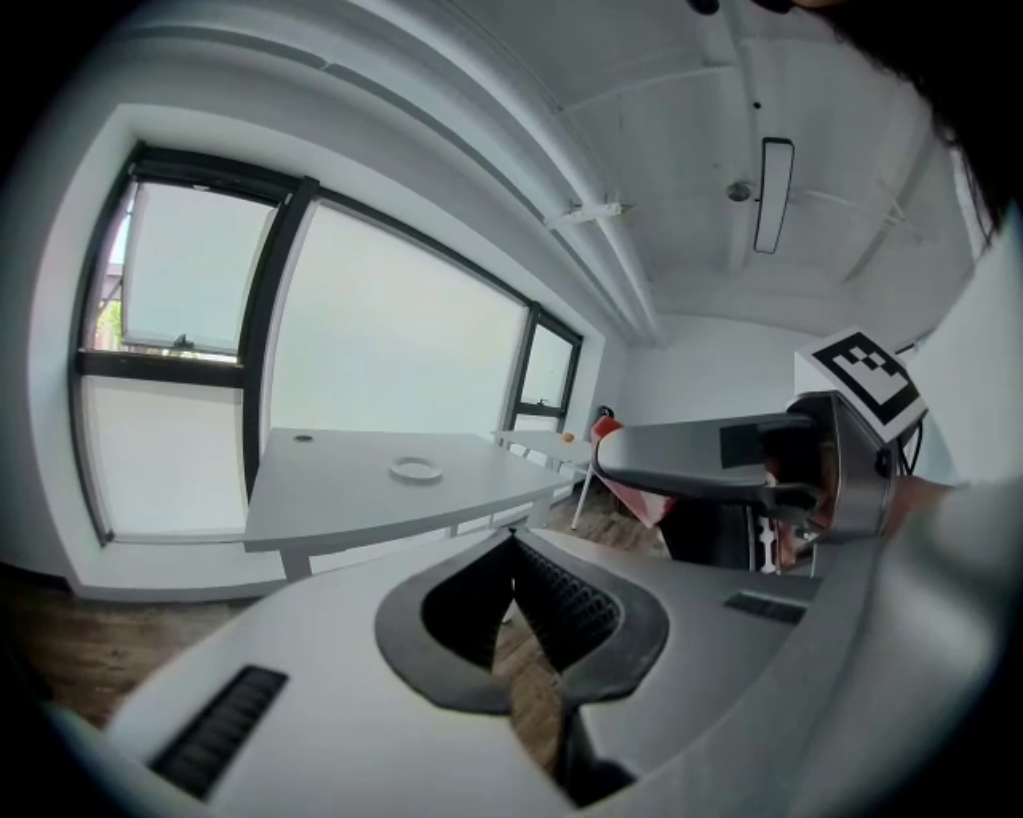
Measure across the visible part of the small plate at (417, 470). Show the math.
Actual size ~ 14.4 cm
Opposite edges: (390, 469), (441, 469)
Apparent size = 441 - 390 = 51 px
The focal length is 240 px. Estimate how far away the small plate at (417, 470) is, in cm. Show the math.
Depth = focal length * actual size / apparent size = 240 * 14.4 / 51 = 67.8 cm
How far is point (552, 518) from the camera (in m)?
2.044
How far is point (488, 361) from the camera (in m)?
1.738
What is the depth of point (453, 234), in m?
1.077
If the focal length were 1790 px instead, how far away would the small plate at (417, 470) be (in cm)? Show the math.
Depth = focal length * actual size / apparent size = 1790 * 14.4 / 51 = 505.4 cm
